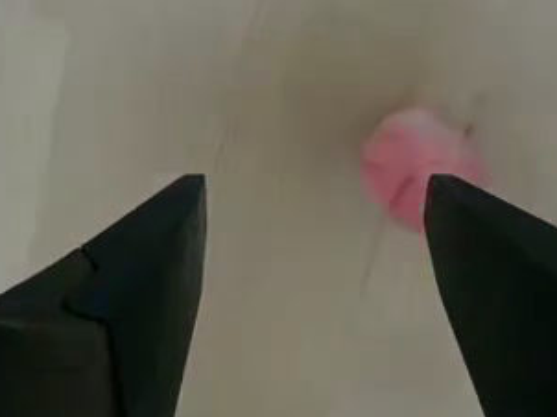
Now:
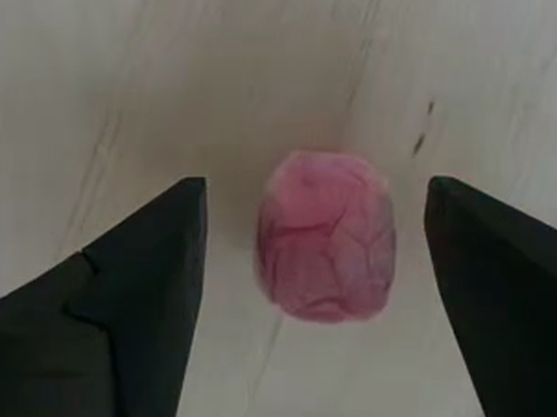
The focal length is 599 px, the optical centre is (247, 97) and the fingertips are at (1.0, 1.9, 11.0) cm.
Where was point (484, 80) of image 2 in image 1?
[521, 70]
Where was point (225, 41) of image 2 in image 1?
[315, 52]
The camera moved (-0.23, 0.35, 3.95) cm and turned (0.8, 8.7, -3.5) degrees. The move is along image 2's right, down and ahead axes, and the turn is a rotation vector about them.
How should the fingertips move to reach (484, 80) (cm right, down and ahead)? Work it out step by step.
Same point in image 1: (521, 70)
Lens distortion: small
With the camera's turn undone = (521, 70) rotated by (-0.8, -8.7, 3.5) degrees = (418, 93)
Parallax in x = 418 - 484 = -66 px
Pixels from centre = 418 - 247 = 171 px
Depth = (focal length * move right - pixels from centre * move ahead) / parallax = (599 * (-0.23) - 171 * 3.95) / (-66) = (-137.77 - 675.45) / (-66) = -813.22 / (-66) = 12.3 cm
Right of the camera = (x - centre x) * depth / focal length = (484 - 247) * 12.3 / 599 = 4.9 cm
Down from the camera = (y - centre y) * depth / focal length = (80 - 97) * 12.3 / 599 = -0.3 cm
Offset = (right, down, depth) - fingertips = (4.9, -0.3, 12.3) - (1.0, 1.9, 11.0) = (3.9, -2.2, 1.3) cm
Between the fingers? no
